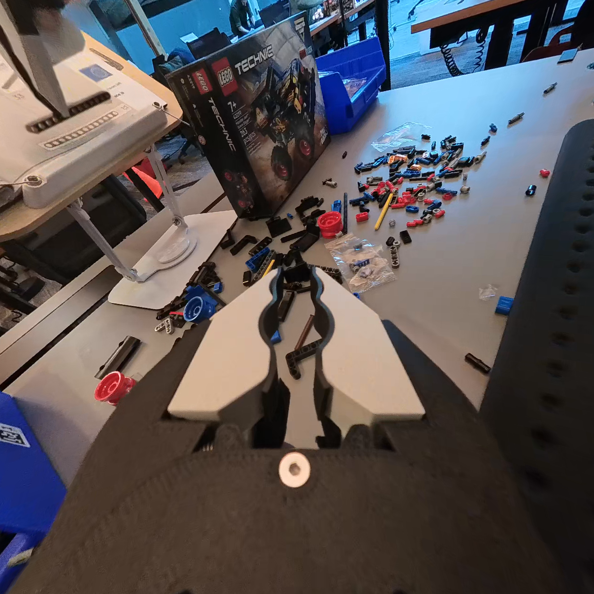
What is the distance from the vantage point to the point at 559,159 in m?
0.265

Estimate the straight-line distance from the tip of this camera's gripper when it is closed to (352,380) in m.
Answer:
0.091

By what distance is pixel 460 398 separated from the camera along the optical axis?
0.218ft

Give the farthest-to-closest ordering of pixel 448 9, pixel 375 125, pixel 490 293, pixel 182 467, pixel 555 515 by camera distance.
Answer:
pixel 448 9 > pixel 375 125 > pixel 490 293 > pixel 555 515 > pixel 182 467

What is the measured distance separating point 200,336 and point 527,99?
57.0 cm

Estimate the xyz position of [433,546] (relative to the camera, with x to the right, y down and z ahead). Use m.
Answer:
(0.022, 0.040, 0.040)

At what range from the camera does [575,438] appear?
0.127 metres

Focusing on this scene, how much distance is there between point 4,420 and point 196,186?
1.812 feet

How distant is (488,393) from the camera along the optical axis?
0.159 m

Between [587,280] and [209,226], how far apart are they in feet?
1.546

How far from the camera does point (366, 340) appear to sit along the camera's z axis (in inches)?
3.36

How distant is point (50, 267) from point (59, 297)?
2.972 ft

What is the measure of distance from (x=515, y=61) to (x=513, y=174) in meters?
2.818

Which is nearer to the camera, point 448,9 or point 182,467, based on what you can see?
point 182,467

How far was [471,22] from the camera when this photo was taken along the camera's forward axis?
115.3cm

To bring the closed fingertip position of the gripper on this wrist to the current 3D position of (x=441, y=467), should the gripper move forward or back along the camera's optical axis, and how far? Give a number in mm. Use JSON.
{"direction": "back", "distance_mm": 99}

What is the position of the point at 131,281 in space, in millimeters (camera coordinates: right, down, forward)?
(-279, -26, 418)

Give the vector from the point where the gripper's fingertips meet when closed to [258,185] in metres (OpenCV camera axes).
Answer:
(-0.056, -0.146, 0.209)

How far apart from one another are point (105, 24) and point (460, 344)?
779.7 cm

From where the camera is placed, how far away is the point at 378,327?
0.091 m

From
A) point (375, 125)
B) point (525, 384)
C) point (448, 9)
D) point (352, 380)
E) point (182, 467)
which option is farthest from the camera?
point (448, 9)

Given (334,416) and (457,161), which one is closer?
(334,416)

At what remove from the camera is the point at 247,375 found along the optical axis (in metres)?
0.073

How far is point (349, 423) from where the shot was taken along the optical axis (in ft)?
0.223

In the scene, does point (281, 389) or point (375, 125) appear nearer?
point (281, 389)

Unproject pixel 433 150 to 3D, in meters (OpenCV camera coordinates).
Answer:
(0.201, -0.215, 0.367)

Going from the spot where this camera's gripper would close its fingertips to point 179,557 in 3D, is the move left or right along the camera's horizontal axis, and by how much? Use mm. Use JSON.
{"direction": "left", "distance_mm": 18}
